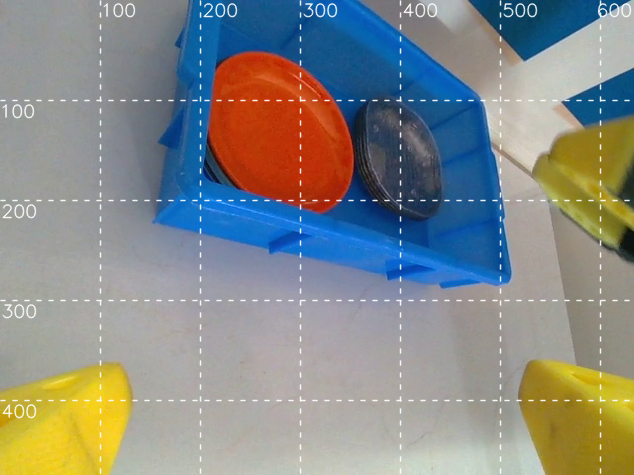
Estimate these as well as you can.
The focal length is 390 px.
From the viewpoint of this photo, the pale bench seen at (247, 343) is 31 centimeters away.
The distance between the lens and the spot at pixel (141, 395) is 25 centimeters.
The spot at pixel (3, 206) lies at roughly 23 centimeters from the camera.
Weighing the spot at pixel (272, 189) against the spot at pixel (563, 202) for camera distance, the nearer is the spot at pixel (563, 202).
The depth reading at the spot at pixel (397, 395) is 40 centimeters.
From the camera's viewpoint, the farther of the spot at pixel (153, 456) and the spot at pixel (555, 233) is the spot at pixel (555, 233).
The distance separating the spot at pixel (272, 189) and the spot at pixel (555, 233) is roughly 77 centimeters.
